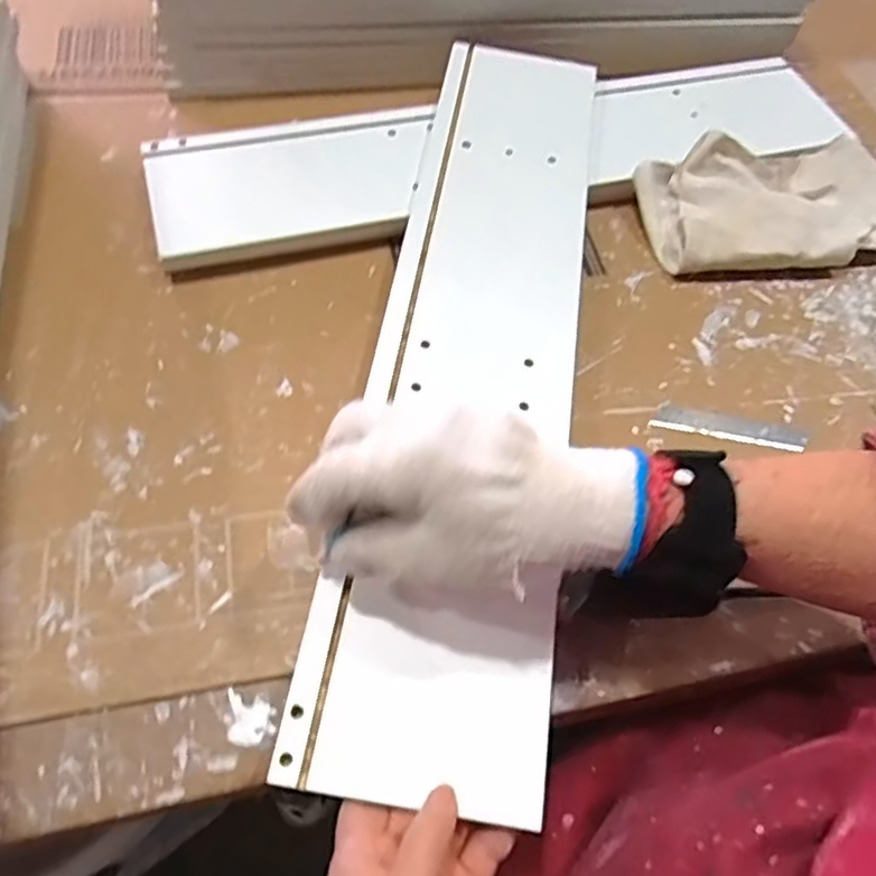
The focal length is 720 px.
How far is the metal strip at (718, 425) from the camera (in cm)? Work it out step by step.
Opposite edges: (653, 414), (807, 442)
Real size ≈ 10.1 cm
Apparent size = √((807 - 653)² + (442 - 414)²) = 157 px
Distance = focal length × real size / apparent size = 720 × 10.1 / 157 = 46.3 cm
